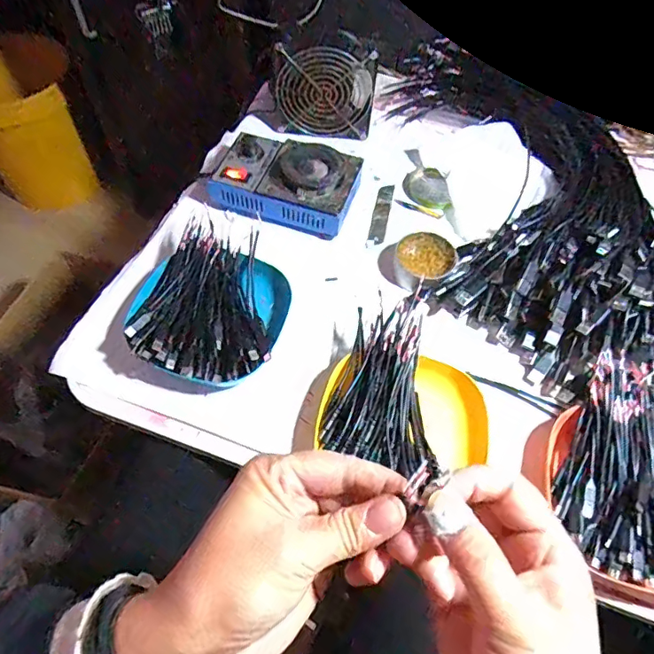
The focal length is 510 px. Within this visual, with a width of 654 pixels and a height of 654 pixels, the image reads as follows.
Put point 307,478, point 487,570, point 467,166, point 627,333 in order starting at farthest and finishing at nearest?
point 467,166 > point 627,333 > point 307,478 > point 487,570

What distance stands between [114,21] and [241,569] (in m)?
1.081

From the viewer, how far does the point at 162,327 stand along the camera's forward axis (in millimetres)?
452

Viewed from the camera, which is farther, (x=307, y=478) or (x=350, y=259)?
(x=350, y=259)

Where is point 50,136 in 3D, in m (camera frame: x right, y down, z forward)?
(-0.655, -0.451, 1.211)

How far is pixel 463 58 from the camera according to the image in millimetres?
643

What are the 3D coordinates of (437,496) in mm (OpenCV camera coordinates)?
(49, 76, 228)

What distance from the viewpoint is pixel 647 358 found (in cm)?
44.4

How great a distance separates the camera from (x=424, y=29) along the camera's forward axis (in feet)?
2.169

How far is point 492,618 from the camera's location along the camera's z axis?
206mm

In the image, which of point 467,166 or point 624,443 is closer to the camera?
point 624,443

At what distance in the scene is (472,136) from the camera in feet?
2.064

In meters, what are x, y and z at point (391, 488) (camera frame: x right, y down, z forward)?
(0.030, 0.076, 0.241)

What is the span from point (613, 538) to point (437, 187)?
406 millimetres

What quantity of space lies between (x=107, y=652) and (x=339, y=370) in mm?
272

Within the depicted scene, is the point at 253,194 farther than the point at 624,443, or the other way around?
the point at 253,194

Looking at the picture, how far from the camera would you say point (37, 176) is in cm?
130.0

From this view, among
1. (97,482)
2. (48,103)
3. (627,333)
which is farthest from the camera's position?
(48,103)

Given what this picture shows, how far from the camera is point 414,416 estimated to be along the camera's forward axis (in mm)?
438

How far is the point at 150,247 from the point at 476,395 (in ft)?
1.192

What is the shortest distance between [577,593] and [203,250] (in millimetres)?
407

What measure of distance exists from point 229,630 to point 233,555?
2.9cm

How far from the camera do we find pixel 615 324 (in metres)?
0.452
